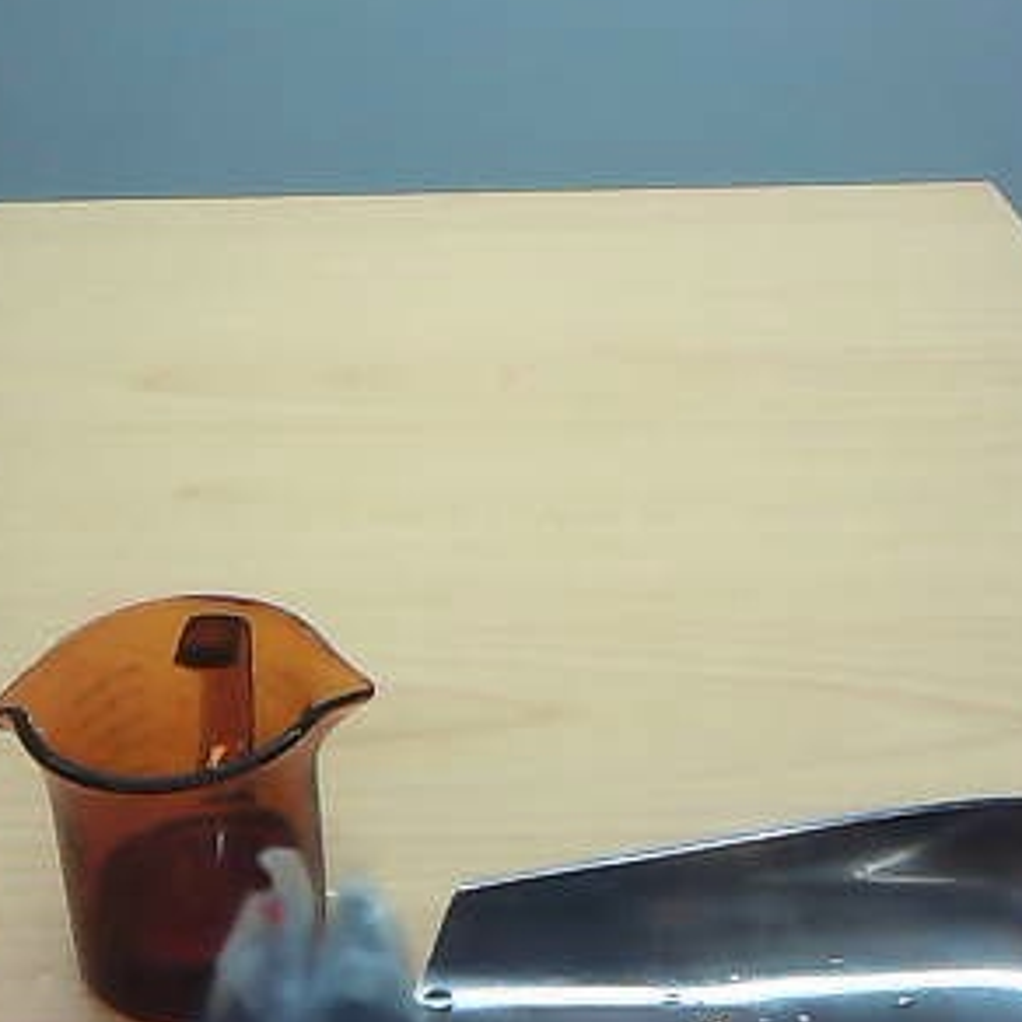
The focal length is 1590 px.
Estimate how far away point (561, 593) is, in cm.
43.6
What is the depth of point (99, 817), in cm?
28.4
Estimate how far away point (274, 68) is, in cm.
175.5
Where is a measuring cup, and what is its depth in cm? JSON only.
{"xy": [176, 719], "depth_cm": 33.5}
